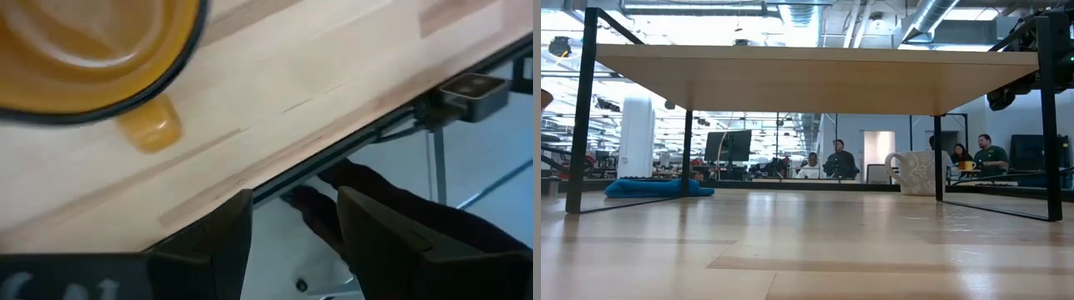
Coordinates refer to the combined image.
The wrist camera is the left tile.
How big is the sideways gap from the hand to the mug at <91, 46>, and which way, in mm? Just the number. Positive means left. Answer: +120
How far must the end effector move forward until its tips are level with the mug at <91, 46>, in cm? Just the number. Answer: 8.0
